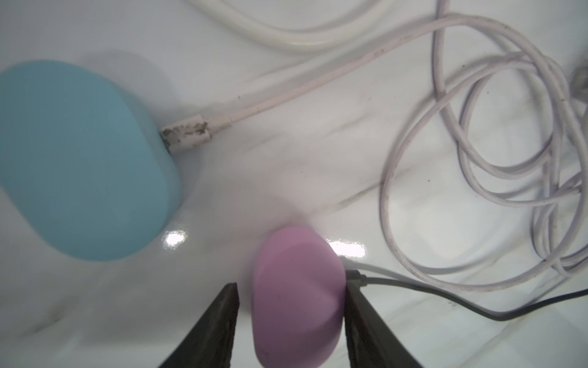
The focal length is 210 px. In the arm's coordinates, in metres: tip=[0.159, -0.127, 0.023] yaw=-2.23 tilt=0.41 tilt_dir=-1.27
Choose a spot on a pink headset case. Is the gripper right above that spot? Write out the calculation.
Pink headset case: pixel (296, 302)
Where the gripper would land: (291, 296)
Gap right in the image ~ -0.002 m
Gap up in the image ~ 0.007 m, ignoring height (the point only appears below the landing spot because of the viewpoint)
Image right, in the arm's axes = (cos(yaw), sin(yaw)) = (cos(-2.23), sin(-2.23)) = (-0.612, -0.790)
Image up, in the arm's axes = (-sin(yaw), cos(yaw)) = (0.790, -0.612)
Move = gap right * image right + gap up * image up = -0.002 * (-0.612, -0.790) + 0.007 * (0.790, -0.612) = (0.007, -0.003) m
New position = tip + move = (0.159, -0.127) + (0.007, -0.003) = (0.166, -0.130) m
Length of the move = sqrt(0.007**2 + (-0.003)**2) = 0.008 m
Lined up (within 0.02 m)? 0.008 < 0.02, so yes
